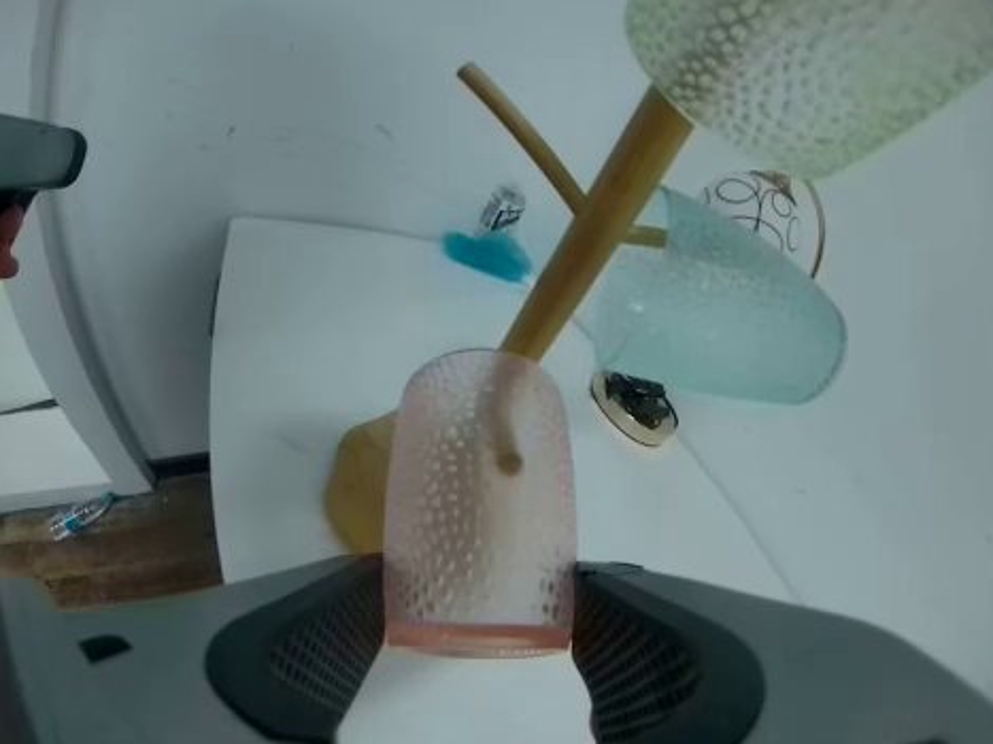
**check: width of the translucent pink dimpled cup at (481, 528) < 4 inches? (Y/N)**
Y.

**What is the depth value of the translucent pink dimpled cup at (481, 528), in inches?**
3.1 inches.

